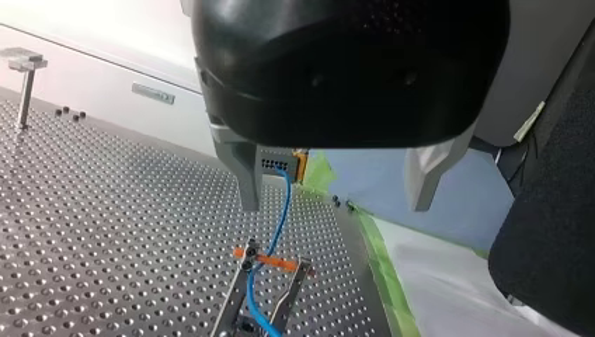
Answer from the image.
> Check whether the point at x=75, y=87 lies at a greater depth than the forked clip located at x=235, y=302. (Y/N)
Y.
